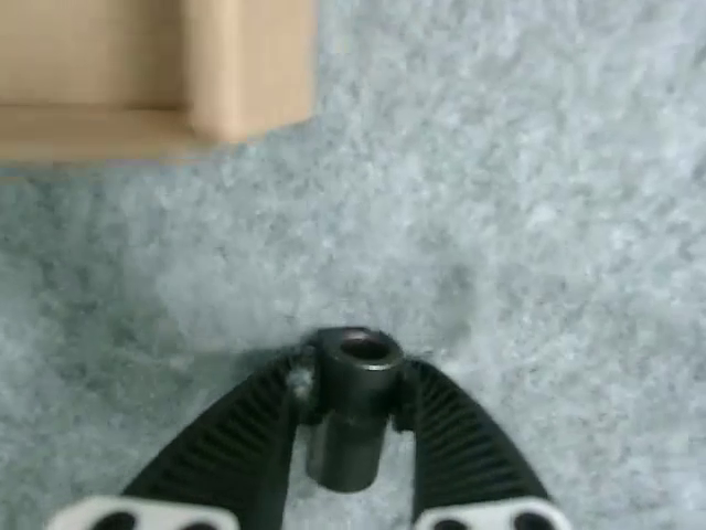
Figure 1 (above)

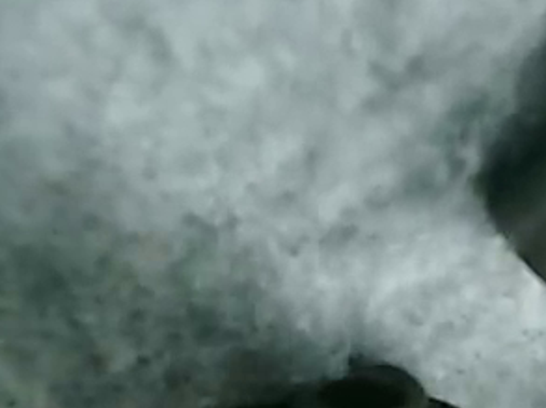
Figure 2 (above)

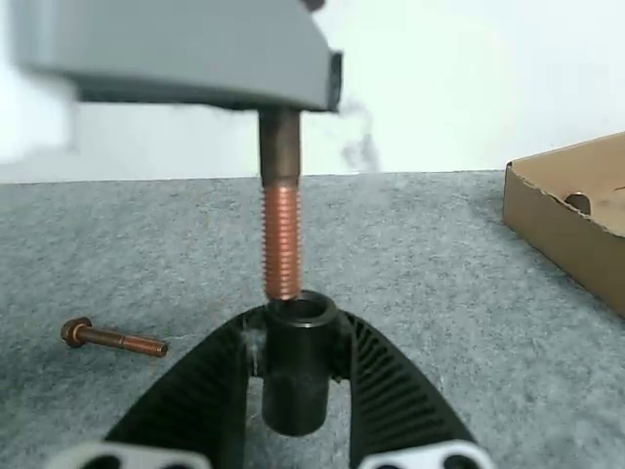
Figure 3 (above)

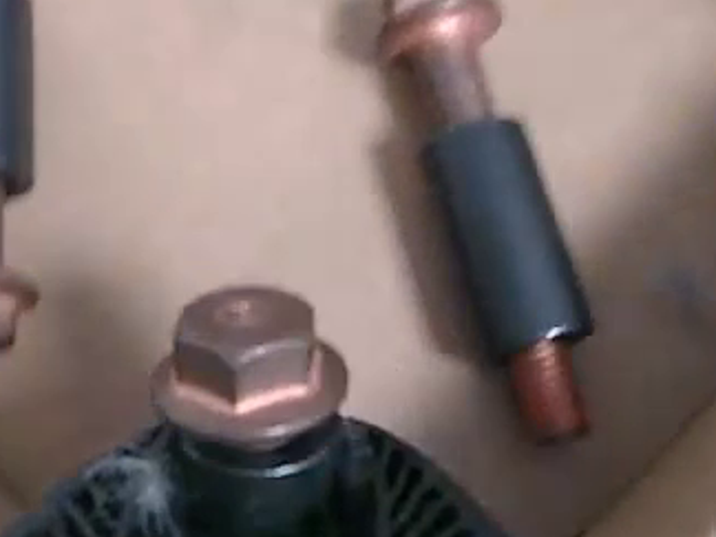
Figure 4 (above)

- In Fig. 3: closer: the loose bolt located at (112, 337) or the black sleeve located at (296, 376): the black sleeve
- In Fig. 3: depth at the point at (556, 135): 40 centimeters
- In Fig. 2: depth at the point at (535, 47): 9 centimeters
